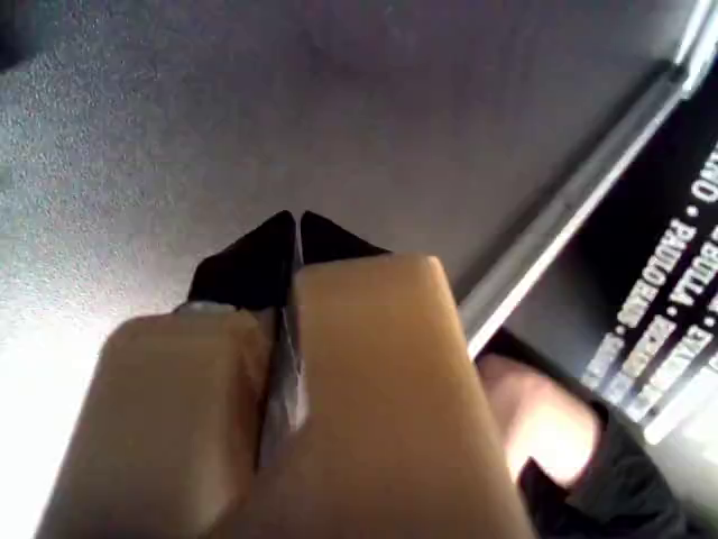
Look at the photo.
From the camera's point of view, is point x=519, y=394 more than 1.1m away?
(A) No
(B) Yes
A
